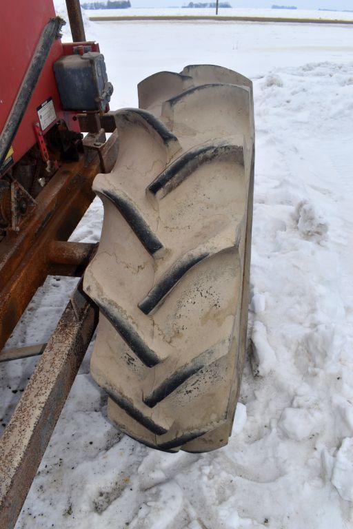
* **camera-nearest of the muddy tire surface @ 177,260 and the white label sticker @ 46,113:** the muddy tire surface
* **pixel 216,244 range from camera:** 2.0 m
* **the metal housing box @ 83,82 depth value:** 2.6 m
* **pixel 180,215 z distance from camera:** 2.1 m
